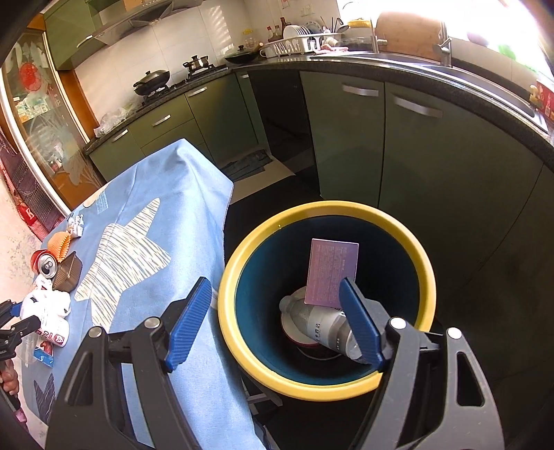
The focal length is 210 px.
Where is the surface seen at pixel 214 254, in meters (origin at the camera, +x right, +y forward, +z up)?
(-0.084, 0.285, -0.039)

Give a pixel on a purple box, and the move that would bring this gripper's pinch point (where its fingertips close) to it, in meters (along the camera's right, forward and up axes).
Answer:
(330,273), offset (0.061, 0.099, -0.015)

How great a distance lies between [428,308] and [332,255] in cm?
12.0

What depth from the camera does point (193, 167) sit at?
0.36 m

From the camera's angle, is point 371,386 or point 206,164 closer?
point 371,386

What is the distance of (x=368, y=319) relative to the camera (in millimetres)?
77

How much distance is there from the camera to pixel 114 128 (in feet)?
3.53

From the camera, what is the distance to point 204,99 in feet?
4.16

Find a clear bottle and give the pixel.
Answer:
[321, 325]

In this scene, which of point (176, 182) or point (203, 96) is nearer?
point (176, 182)

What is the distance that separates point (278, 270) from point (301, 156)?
898mm

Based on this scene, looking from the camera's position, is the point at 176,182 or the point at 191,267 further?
the point at 176,182

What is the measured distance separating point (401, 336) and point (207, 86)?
5.349 ft

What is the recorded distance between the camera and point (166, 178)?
13.30 inches

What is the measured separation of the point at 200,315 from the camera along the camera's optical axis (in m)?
0.10

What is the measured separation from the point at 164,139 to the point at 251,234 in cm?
146.1

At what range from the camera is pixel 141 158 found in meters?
1.31

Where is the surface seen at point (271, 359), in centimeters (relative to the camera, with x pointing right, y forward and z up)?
(-0.4, 20.8, -15.0)

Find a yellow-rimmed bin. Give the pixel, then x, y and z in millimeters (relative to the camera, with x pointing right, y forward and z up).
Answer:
[325,387], at (42, 137, -134)

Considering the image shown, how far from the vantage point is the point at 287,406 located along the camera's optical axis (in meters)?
0.56
